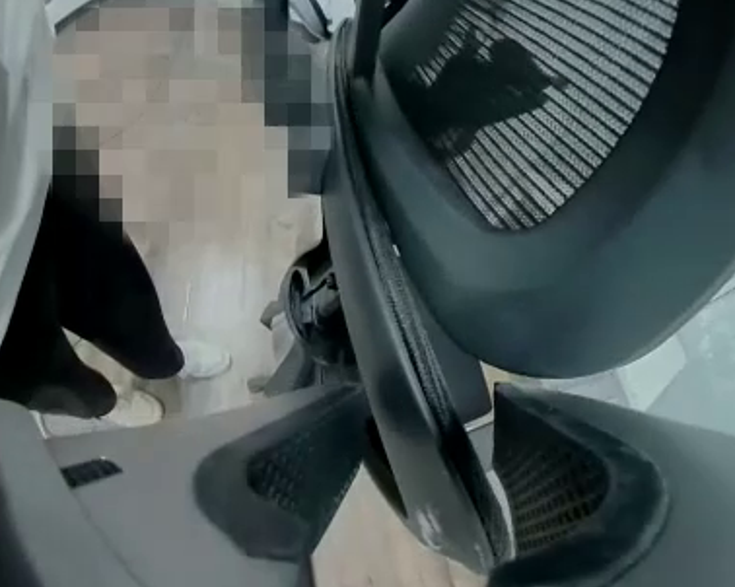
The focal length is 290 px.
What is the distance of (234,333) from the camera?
1.02m

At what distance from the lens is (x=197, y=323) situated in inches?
38.90

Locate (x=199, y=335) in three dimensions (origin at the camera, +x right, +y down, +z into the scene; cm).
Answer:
(-56.6, 15.0, 97.6)

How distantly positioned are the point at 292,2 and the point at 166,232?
1115mm

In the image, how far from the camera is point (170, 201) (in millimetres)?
1118

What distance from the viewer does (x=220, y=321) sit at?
1017 millimetres

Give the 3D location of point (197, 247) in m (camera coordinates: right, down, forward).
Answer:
(-0.657, -0.155, 1.088)

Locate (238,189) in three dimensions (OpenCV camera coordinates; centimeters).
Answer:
(-59.3, -44.3, 125.3)

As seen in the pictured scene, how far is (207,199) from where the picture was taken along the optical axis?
118.1 centimetres

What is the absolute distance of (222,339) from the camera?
997 millimetres

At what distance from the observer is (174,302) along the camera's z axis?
0.99 m

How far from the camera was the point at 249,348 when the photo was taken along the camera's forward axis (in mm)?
1015

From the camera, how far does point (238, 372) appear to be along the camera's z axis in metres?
0.97

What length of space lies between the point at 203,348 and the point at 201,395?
14.5cm
